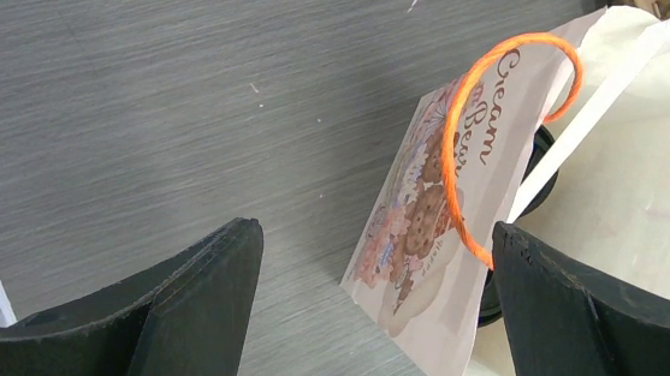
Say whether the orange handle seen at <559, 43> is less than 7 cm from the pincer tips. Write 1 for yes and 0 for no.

0

